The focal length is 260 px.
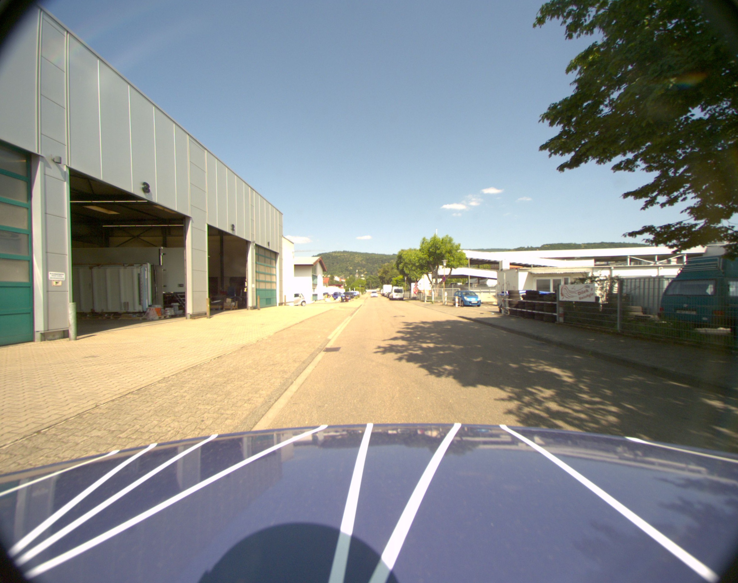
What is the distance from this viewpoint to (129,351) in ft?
21.6

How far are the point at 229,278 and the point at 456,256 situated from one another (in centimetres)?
2935

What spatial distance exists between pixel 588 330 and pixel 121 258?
21801 mm

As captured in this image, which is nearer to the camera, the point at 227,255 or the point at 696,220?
the point at 696,220

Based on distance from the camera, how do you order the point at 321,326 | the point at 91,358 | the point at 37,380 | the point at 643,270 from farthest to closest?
1. the point at 643,270
2. the point at 321,326
3. the point at 91,358
4. the point at 37,380

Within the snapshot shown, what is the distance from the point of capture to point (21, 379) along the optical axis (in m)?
4.51

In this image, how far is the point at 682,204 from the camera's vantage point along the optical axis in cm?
618

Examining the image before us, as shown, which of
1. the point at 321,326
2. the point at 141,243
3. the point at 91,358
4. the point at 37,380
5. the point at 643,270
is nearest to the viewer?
the point at 37,380

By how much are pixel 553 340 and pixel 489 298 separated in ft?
97.3

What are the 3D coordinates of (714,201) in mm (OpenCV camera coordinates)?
(8302, -2232, 6258)

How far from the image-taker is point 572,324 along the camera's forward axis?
10256 mm

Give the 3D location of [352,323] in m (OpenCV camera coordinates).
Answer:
(-0.93, 1.55, 13.73)

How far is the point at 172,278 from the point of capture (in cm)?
1412

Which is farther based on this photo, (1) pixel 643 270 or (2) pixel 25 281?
(1) pixel 643 270

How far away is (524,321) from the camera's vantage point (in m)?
12.0

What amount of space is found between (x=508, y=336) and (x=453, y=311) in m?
9.56

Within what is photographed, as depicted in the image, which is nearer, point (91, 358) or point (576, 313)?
point (91, 358)

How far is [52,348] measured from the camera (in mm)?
6651

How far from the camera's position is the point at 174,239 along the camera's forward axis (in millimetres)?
24209

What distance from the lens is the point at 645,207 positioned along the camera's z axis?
6.79 metres

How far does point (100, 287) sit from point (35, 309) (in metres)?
7.16

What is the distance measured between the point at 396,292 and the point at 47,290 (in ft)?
129

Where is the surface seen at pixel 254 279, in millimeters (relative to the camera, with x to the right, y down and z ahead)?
(-8160, -1008, 18186)
